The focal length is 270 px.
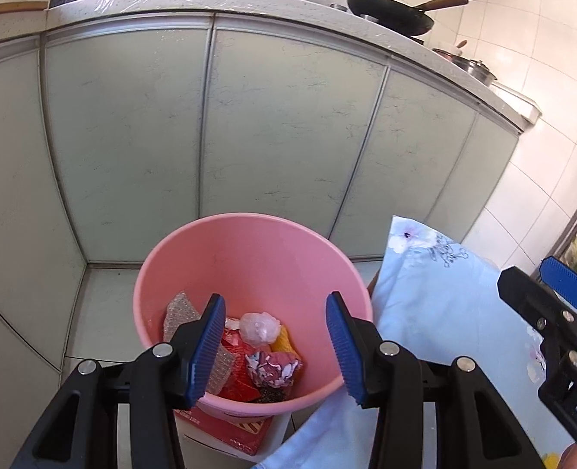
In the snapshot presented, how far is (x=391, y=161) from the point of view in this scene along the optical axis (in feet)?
2.278

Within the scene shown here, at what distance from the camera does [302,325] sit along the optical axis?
1.217 feet

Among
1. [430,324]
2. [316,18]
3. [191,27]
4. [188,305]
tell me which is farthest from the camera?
[316,18]

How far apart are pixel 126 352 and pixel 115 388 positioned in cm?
66.8

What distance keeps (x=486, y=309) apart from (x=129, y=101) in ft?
2.369

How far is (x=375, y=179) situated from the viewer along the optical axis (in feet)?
2.379

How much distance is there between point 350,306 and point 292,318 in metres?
0.143

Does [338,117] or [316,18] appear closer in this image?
[316,18]

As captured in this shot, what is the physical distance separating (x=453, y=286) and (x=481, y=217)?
3.204 ft

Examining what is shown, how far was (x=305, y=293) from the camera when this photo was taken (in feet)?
1.141

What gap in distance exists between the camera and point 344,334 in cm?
9.2

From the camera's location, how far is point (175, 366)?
0.233ft

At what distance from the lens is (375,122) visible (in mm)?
600

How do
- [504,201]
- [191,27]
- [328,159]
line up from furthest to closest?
[504,201]
[328,159]
[191,27]

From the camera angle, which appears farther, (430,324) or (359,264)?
(359,264)

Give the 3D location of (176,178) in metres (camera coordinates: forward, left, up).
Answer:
(0.576, 0.261, 0.132)

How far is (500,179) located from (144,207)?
4.403ft

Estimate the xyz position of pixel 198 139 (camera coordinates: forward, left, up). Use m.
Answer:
(0.528, 0.195, 0.206)

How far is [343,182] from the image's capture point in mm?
707

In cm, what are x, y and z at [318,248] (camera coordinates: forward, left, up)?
(31.1, -3.5, -1.6)

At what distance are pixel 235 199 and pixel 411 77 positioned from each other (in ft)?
1.818

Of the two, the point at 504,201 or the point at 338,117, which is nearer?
the point at 338,117

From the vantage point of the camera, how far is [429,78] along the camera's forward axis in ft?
1.752
